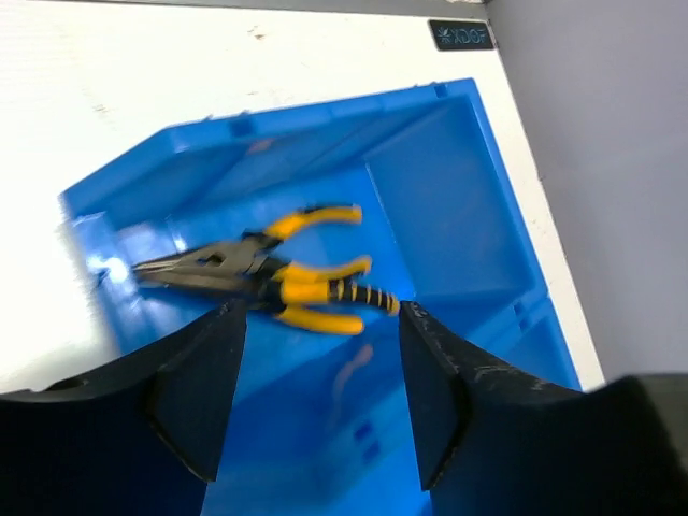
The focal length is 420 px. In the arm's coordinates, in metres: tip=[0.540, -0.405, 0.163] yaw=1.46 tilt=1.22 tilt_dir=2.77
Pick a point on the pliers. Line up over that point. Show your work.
Pliers: at (242, 269)
Going straight down, the gripper lands at: (198, 334)
Offset right in the picture ~ 0.018 m
Offset up in the picture ~ 0.039 m
Picture right, in the arm's axes = (cos(yaw), sin(yaw)) = (cos(1.46), sin(1.46)) = (0.111, 0.994)
Picture up, in the arm's axes = (-sin(yaw), cos(yaw)) = (-0.994, 0.111)
Move = offset right * picture right + offset up * picture up = 0.018 * (0.111, 0.994) + 0.039 * (-0.994, 0.111) = (-0.037, 0.022) m
Goal = tip + move = (0.540, -0.405) + (-0.037, 0.022) = (0.503, -0.383) m
Distance to move = sqrt((-0.037)**2 + 0.022**2) = 0.043 m
Already lined up (within 0.02 m)? 0.043 >= 0.02, so no
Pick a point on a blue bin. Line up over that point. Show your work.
Blue bin: at (318, 443)
Going straight down, the gripper lands at: (198, 334)
Offset right in the picture ~ 0.026 m
Offset up in the picture ~ -0.051 m
Picture right, in the arm's axes = (cos(yaw), sin(yaw)) = (cos(1.46), sin(1.46)) = (0.111, 0.994)
Picture up, in the arm's axes = (-sin(yaw), cos(yaw)) = (-0.994, 0.111)
Move = offset right * picture right + offset up * picture up = 0.026 * (0.111, 0.994) + (-0.051) * (-0.994, 0.111) = (0.054, 0.020) m
Goal = tip + move = (0.540, -0.405) + (0.054, 0.020) = (0.594, -0.385) m
Distance to move = sqrt(0.054**2 + 0.020**2) = 0.058 m
Already lined up (within 0.02 m)? 0.058 >= 0.02, so no
